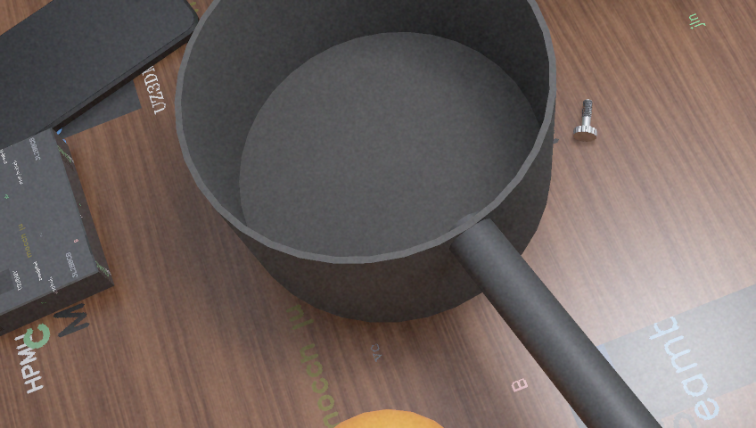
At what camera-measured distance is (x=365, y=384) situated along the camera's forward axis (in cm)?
53.7

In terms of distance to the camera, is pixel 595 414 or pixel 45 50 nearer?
pixel 595 414

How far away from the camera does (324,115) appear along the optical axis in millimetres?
590

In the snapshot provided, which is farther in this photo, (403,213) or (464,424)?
(403,213)

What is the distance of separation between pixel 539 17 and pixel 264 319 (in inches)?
7.90

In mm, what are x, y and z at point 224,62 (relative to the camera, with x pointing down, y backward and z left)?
(-74, -543, 75)

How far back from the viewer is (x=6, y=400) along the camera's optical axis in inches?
22.07

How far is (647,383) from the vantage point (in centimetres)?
51.7

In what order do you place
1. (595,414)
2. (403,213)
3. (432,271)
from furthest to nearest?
1. (403,213)
2. (432,271)
3. (595,414)

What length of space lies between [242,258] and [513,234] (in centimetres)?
14.5

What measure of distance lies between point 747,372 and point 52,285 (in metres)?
0.337

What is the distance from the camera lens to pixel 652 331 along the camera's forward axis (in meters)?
0.526

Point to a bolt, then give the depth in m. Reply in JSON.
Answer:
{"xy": [586, 127], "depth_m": 0.557}

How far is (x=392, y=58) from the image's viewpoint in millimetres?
597

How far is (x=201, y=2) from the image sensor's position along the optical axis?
24.93 inches

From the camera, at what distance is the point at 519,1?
50.4 cm

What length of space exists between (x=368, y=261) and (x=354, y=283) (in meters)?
0.030

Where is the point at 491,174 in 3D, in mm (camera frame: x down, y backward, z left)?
(-20, -564, -57)
